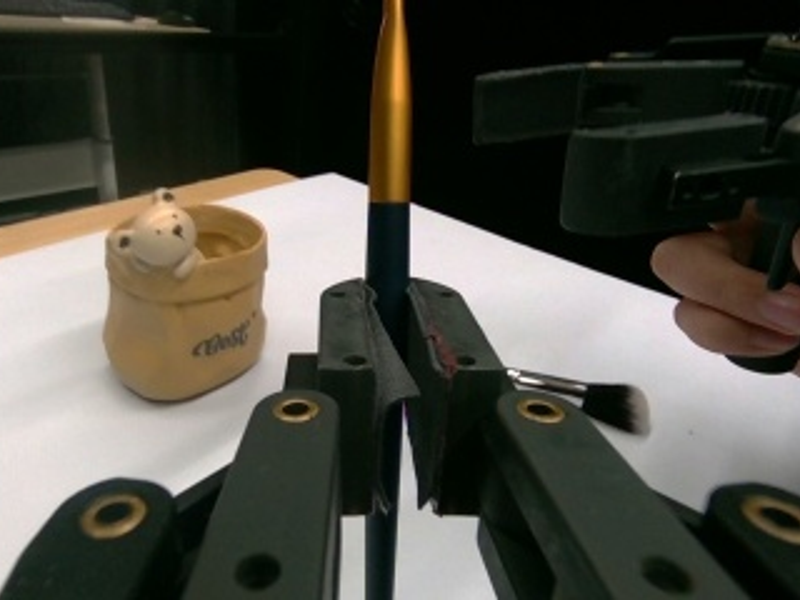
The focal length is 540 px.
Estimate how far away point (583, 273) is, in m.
0.45
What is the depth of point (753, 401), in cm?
32.2
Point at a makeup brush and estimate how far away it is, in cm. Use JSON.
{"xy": [613, 401], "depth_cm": 28.4}
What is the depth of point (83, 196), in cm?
173.5
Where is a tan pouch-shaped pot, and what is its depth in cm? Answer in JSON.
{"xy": [183, 323], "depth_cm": 25.0}
